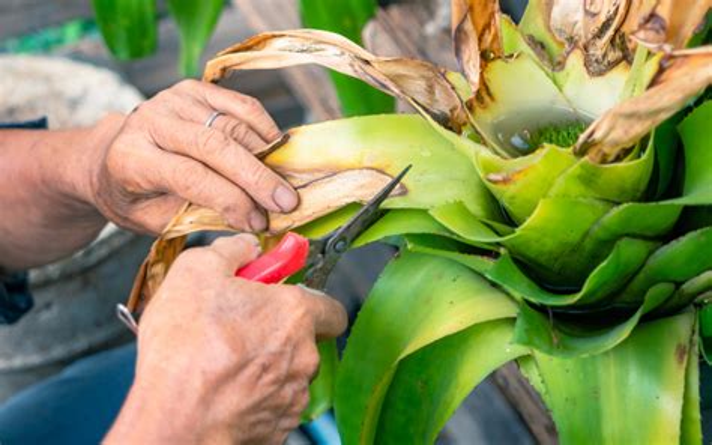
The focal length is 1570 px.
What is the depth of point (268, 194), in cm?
88.2
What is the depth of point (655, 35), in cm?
77.2
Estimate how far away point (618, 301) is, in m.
0.837
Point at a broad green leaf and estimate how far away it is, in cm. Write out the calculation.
Position in the image: (392, 160)
Endpoints: (293, 136), (488, 193)
Size in the image = sqrt((488 - 293)^2 + (193 - 136)^2) = 203 px
Actual size: about 11.3 cm
Distance from the camera = focal length * actual size / size in the image = 1570 * 11.3 / 203 = 87.4 cm
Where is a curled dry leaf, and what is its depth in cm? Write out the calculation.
Position in the image: (311, 208)
Endpoints: (134, 283), (380, 172)
Size in the image = sqrt((380 - 134)^2 + (283 - 172)^2) = 270 px
Actual size: about 15.2 cm
Distance from the camera = focal length * actual size / size in the image = 1570 * 15.2 / 270 = 88.4 cm
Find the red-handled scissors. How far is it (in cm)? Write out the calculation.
Position in the image: (302, 253)
Endpoints: (134, 331), (407, 172)
Size in the image = sqrt((407 - 134)^2 + (331 - 172)^2) = 316 px
Actual size: about 17.2 cm
Distance from the camera = focal length * actual size / size in the image = 1570 * 17.2 / 316 = 85.5 cm
